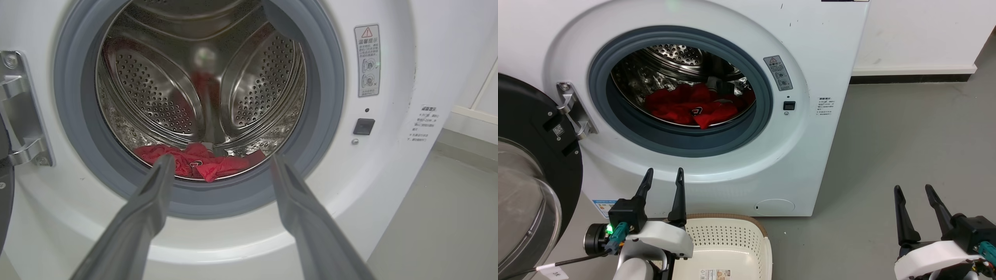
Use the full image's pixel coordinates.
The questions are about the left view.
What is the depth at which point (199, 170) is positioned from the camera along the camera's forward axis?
1.494 feet

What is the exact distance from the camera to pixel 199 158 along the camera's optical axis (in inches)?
19.16

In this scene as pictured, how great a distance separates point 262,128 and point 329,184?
1.367 ft

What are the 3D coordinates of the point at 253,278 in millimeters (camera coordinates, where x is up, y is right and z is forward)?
(-252, 8, 436)

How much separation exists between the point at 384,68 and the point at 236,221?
297 mm

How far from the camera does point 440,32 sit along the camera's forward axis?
269 mm

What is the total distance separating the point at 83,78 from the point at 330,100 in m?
0.294

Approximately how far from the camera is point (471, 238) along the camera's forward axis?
0.869 metres

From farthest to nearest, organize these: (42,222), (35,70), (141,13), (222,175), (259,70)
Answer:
(259,70) > (141,13) > (222,175) > (42,222) > (35,70)

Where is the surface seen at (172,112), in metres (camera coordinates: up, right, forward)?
(0.084, -0.234, 0.734)

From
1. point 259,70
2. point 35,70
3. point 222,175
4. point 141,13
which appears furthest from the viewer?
point 259,70

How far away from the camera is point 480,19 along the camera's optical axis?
0.267 meters

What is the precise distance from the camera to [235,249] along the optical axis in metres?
0.413

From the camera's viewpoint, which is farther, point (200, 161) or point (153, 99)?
point (153, 99)

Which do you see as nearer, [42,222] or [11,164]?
[11,164]

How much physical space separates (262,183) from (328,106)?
0.152 m

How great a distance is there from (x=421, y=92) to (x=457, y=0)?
0.097m

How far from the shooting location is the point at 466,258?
78.2cm

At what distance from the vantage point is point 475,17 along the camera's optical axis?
266 mm

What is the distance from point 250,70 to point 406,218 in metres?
0.784

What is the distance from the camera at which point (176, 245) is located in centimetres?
40.0

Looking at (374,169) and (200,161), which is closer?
(374,169)

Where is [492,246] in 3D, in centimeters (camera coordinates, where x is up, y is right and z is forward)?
(-36.3, 83.5, 84.3)
